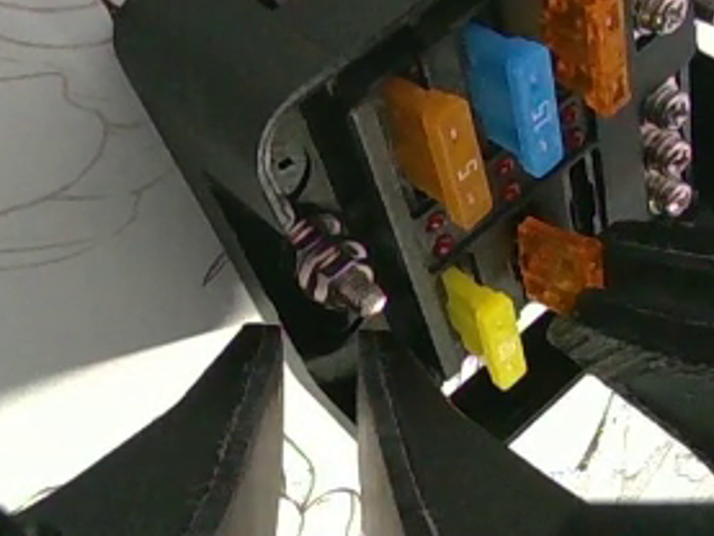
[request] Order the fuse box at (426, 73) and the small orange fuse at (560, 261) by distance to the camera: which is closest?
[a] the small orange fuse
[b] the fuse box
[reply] [b]
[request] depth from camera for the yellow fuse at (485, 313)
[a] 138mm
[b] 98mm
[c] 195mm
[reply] [a]
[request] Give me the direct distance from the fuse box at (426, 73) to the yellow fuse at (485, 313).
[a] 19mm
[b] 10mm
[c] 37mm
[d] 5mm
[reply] [c]
